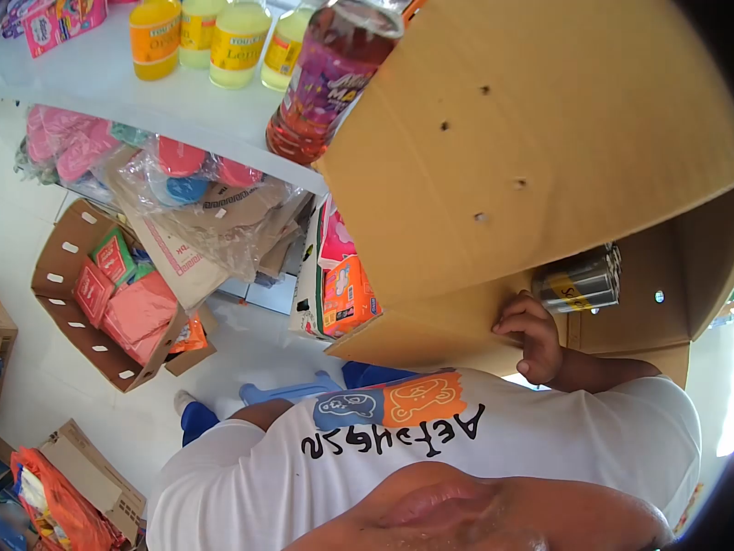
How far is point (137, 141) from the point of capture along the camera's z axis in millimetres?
359

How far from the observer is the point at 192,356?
2.178 ft

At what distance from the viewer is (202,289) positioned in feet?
1.47

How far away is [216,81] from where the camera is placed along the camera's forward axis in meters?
0.20

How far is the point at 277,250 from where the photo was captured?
1.759ft

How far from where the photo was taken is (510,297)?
326 mm

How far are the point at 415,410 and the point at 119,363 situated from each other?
69.4cm

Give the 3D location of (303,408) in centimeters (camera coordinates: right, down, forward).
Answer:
(-6.4, 14.2, 27.1)

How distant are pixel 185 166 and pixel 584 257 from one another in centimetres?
61.3

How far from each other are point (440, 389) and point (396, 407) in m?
0.05

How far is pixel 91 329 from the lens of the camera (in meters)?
0.46

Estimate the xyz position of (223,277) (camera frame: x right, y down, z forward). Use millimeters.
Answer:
(-255, 4, 458)

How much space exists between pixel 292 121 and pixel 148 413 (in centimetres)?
132.0

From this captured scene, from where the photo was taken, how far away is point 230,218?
43.2 centimetres

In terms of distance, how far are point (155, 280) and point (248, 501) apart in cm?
61.9

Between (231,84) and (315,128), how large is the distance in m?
0.12

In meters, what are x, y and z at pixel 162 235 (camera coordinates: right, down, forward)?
(-0.370, -0.075, 0.413)

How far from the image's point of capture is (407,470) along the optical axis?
10.1 cm
